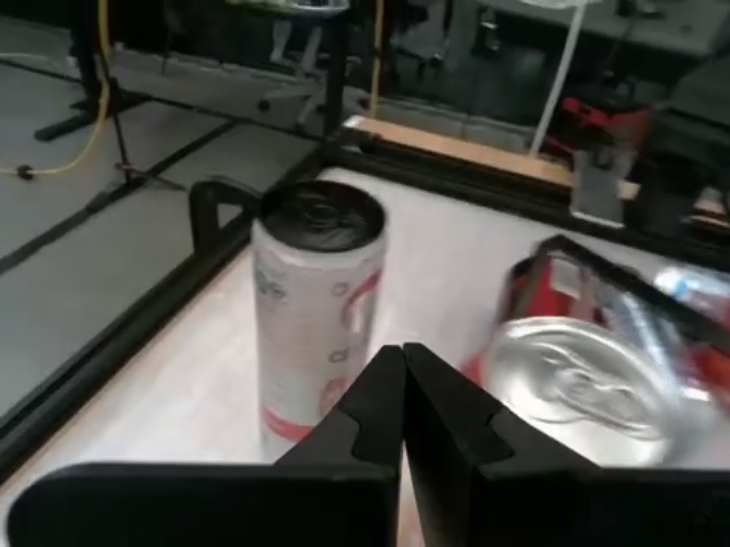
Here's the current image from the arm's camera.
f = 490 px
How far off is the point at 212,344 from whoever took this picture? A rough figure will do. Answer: 34 centimetres.
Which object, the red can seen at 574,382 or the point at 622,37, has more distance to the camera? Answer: The point at 622,37.
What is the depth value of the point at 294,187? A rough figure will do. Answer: 21 centimetres.
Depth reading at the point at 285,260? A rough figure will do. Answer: 18 centimetres.
